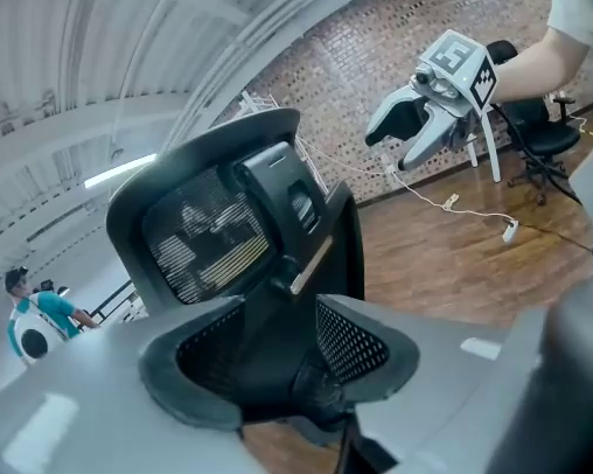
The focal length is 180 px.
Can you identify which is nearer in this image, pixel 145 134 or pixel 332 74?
pixel 332 74

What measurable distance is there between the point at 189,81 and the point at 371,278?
3.579 m

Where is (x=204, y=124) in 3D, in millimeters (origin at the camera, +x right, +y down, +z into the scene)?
(-1651, -2017, 2516)

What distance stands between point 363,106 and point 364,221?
1450mm

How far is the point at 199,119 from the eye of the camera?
2.488 meters

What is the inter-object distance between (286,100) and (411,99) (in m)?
2.431

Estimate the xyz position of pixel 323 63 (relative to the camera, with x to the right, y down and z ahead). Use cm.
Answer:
(38.6, -207.4, 151.9)

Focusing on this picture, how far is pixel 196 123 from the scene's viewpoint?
100.26 inches

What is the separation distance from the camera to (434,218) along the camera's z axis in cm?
153.6

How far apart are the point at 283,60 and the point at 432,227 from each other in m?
2.646

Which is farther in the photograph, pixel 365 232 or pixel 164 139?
pixel 164 139

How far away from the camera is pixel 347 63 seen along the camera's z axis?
144.7cm

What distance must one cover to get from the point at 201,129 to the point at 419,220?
3.693m

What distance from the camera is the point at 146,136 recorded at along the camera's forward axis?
88.38 inches

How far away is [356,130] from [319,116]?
20.56 inches

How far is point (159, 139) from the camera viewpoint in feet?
8.670

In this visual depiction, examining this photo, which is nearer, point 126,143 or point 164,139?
point 126,143

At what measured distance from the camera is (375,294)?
137.7 centimetres

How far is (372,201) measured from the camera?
2.436 metres

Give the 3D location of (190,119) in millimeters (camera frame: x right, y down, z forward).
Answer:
(-1760, -1934, 2221)

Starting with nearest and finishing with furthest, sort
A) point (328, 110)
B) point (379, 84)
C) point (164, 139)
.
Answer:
point (379, 84)
point (328, 110)
point (164, 139)

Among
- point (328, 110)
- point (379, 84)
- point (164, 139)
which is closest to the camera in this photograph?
point (379, 84)

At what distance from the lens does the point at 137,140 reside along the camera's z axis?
2146 mm
